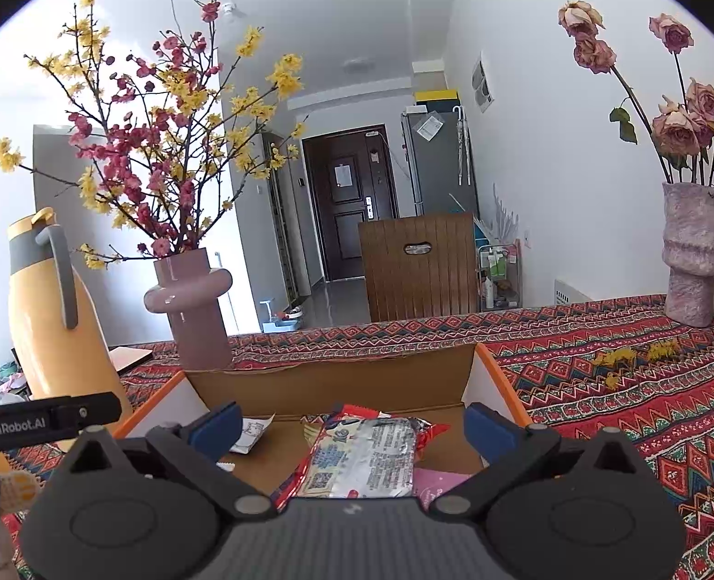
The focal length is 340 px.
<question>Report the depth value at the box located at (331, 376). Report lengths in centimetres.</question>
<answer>33.0 centimetres.</answer>
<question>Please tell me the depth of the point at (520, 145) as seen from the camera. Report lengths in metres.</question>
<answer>1.530 metres.</answer>
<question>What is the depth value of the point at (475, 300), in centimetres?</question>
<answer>110.7 centimetres.</answer>
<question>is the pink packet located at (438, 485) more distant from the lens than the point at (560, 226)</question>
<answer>No.</answer>
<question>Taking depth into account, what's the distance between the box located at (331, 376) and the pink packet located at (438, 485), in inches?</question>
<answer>6.3 inches.</answer>
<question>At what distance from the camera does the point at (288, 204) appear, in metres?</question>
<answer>3.853 metres.</answer>
